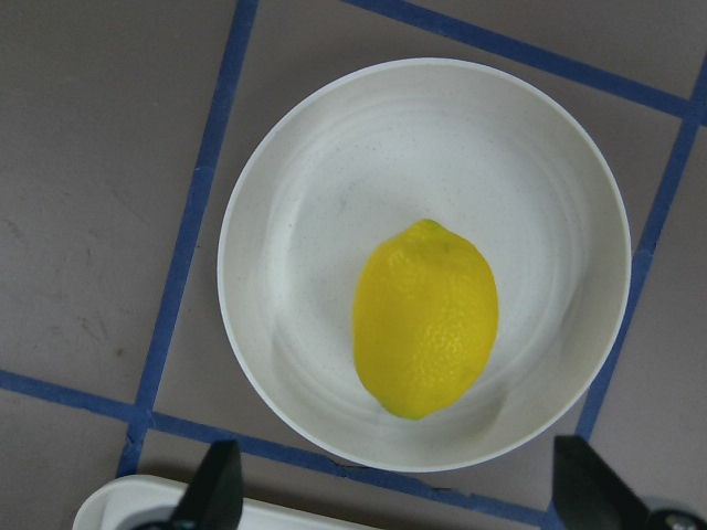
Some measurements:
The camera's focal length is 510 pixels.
What's the minimum gripper opening that fits around the shallow round cream plate? Reply in plain English.
=> The physical width of the shallow round cream plate comes out to 0.197 meters.
Does the smooth bright yellow oval lemon stretch wider than 0.032 meters?
=> Yes
If you measured straight from the smooth bright yellow oval lemon near (426, 319) to the shallow round cream plate near (287, 187) with a ruler, what would you get? Reply in plain English.
=> The distance from the smooth bright yellow oval lemon to the shallow round cream plate is 0.098 meters.
